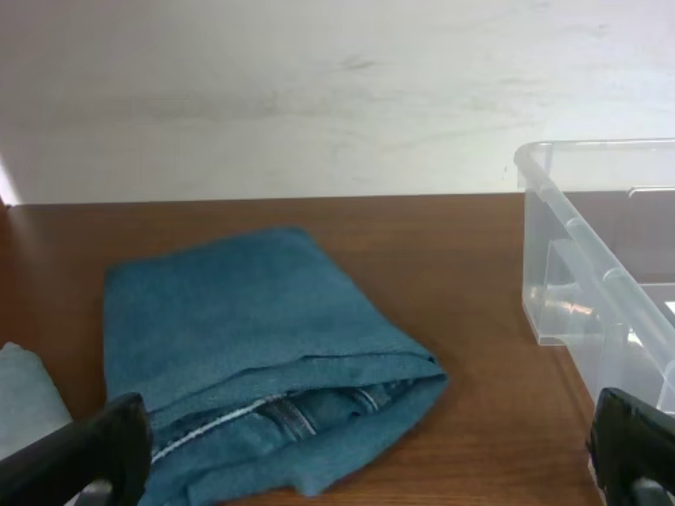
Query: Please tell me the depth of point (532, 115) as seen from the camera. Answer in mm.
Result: 554 mm
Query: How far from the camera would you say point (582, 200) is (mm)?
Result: 357 mm
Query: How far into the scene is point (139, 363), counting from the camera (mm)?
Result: 286 mm
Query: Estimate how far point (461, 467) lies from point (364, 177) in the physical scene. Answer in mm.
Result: 425 mm
